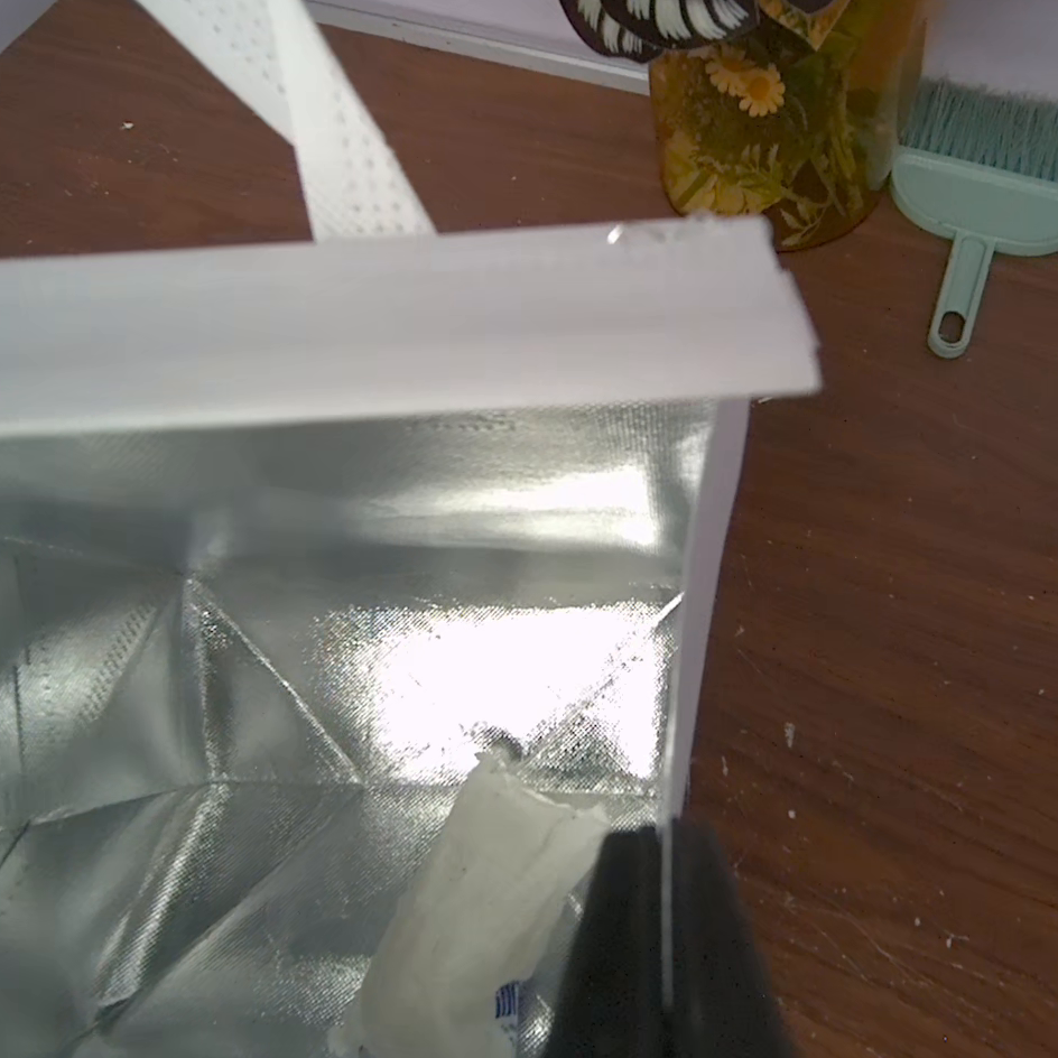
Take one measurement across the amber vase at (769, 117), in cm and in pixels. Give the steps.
Real span ≈ 14.0 cm
Edges: (659, 145), (917, 82)
Apparent span = sqrt((917 - 659)^2 + (145 - 82)^2) = 266 px
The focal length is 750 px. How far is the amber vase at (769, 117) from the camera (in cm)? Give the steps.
Depth = focal length * real span / apparent span = 750 * 14.0 / 266 = 39.5 cm
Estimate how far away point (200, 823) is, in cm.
31.4
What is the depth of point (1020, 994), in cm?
27.9
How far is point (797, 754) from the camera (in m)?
0.324
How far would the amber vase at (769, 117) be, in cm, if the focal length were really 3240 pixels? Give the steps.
Depth = focal length * real span / apparent span = 3240 * 14.0 / 266 = 170.5 cm
